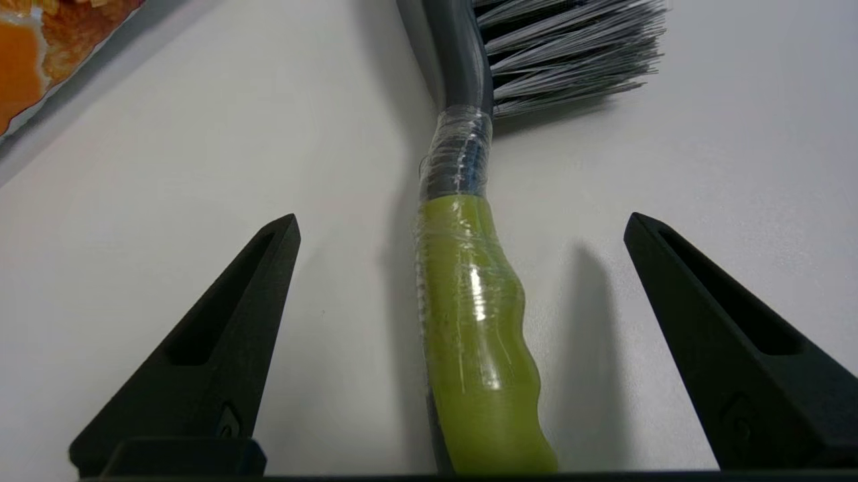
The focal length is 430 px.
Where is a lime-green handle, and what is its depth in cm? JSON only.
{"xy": [484, 377], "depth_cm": 9.4}
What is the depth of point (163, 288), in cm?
14.2
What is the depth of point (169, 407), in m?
0.06
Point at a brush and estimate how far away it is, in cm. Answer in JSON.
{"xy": [519, 57], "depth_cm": 13.7}
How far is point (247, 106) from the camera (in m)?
0.17
